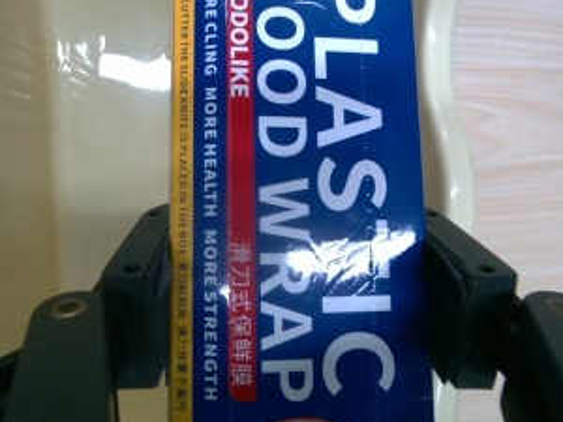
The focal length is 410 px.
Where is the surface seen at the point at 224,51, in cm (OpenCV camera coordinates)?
(-1.2, -3.3, 8.3)

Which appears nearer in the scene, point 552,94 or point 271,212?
point 271,212

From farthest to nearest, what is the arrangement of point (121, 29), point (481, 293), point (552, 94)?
point (552, 94)
point (121, 29)
point (481, 293)

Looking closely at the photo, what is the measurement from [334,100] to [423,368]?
57 mm

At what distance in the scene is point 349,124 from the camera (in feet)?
0.28

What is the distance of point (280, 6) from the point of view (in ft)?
0.28

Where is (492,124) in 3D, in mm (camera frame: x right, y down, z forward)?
(145, -60, 291)

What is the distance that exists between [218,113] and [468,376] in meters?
0.07

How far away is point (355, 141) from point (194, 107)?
0.03m

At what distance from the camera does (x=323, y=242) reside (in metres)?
0.08

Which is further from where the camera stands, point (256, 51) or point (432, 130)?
point (432, 130)

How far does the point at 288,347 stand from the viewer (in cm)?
7.9

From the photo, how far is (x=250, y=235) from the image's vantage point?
3.17 inches

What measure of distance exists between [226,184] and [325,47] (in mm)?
36

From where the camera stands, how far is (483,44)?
10.94 inches

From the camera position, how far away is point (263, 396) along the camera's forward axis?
0.08m

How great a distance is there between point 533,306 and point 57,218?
9.17 inches

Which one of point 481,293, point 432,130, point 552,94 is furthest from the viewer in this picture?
point 552,94

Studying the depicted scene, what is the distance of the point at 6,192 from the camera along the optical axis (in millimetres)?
171

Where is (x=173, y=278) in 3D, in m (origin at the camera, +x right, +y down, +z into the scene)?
(-0.021, 0.013, 0.079)

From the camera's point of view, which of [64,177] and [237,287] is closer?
[237,287]

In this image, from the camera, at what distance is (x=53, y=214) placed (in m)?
0.23
